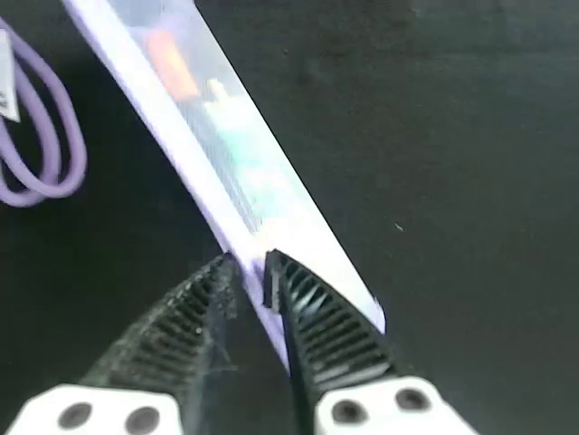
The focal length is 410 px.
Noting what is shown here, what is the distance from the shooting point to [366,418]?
7.6 cm

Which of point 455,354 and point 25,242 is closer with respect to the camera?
point 25,242

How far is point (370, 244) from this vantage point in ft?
0.905

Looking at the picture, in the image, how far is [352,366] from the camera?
0.092 m

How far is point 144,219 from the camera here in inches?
9.24

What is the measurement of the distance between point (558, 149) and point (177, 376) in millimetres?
338

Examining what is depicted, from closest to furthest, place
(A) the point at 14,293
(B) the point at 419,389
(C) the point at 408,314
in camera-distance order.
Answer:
1. (B) the point at 419,389
2. (A) the point at 14,293
3. (C) the point at 408,314

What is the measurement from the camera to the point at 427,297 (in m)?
0.290

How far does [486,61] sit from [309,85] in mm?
137

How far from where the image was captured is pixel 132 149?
23.5 cm

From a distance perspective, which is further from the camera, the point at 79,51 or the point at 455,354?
the point at 455,354

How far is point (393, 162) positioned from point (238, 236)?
6.56 inches

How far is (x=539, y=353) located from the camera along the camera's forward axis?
1.050ft

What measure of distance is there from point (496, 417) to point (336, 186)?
0.217 metres

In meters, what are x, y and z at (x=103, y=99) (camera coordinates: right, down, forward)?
(-0.101, -0.063, 0.230)

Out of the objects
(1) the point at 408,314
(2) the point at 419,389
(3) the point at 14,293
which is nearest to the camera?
(2) the point at 419,389

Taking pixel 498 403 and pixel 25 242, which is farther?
pixel 498 403

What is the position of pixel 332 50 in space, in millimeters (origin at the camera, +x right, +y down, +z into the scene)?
(31, -104, 264)

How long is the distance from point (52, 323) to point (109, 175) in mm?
86

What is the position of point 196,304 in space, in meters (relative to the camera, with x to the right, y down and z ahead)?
(-0.024, 0.025, 0.114)

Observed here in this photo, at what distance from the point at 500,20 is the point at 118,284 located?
1.037 feet

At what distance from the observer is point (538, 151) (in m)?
0.313

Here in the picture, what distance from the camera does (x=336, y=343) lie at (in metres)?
0.099
